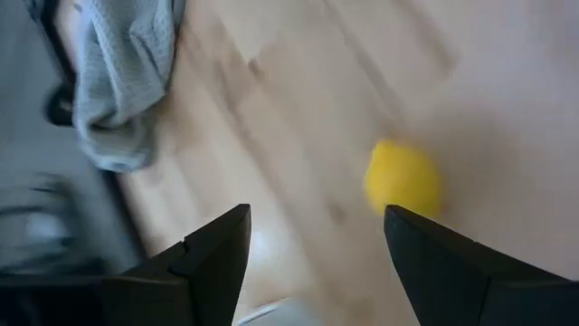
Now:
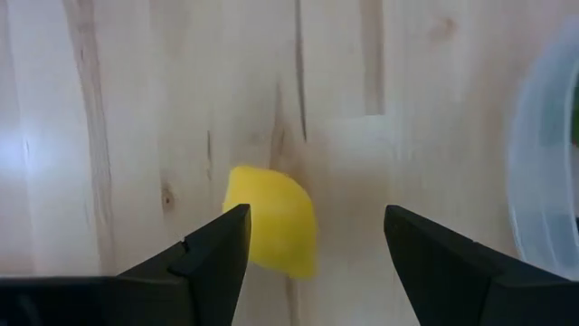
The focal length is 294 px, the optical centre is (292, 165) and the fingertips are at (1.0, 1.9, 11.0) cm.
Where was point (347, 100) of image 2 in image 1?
[421, 75]
